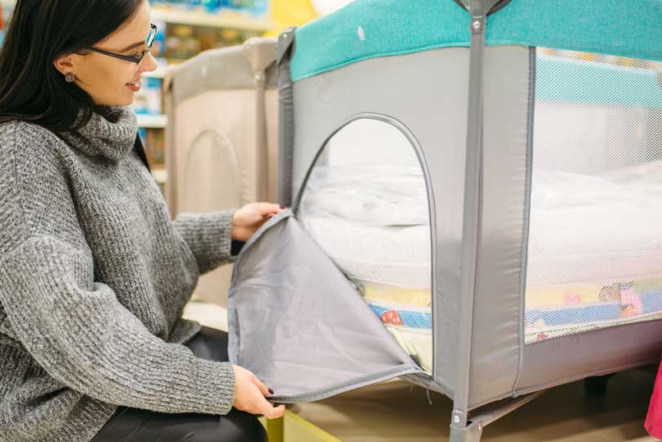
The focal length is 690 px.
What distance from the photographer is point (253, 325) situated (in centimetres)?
130

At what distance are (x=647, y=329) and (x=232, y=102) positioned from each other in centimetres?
125

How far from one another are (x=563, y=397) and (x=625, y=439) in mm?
252

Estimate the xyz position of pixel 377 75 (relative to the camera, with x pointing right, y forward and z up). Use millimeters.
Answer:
(80, 1184, 250)

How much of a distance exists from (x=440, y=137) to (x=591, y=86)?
0.87ft

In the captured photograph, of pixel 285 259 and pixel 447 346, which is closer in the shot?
pixel 447 346

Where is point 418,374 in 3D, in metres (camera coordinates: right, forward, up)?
(0.14, 1.11, -0.25)

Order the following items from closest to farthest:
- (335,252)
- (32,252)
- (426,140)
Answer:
(32,252)
(426,140)
(335,252)

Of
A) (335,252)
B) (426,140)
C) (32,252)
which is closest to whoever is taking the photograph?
(32,252)

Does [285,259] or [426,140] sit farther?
[285,259]

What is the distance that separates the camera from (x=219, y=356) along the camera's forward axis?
1.31 m

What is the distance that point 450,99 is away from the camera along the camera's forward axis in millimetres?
1022

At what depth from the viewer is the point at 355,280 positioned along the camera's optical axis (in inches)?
49.8

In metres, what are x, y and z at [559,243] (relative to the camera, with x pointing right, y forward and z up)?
(0.36, 1.08, -0.04)

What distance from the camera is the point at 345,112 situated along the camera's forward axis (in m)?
1.29

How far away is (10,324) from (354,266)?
1.88 ft

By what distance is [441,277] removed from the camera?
1.05 m

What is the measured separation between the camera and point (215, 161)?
7.00ft

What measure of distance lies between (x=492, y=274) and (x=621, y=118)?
0.37 meters

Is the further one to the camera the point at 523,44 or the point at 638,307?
the point at 638,307

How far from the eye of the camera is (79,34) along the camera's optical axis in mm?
1001

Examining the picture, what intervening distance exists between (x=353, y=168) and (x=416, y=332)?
36 cm

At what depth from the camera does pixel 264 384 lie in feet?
3.83
